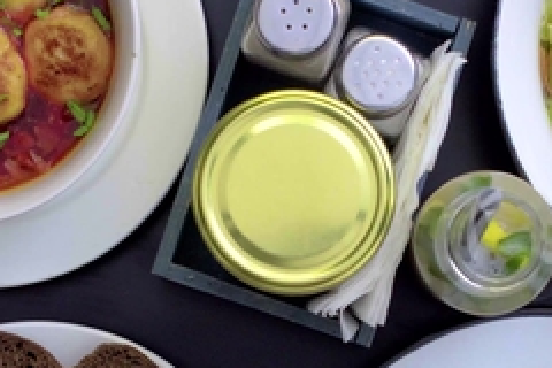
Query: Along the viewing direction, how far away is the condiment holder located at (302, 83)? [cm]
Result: 59.7 cm.
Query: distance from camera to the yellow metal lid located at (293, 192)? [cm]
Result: 55.7 cm.
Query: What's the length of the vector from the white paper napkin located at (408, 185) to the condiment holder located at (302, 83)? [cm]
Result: 7.2 cm.
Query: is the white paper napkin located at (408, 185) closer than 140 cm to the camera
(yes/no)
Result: Yes.
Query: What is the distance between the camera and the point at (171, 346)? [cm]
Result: 61.9 cm.
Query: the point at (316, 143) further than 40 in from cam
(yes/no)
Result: No.
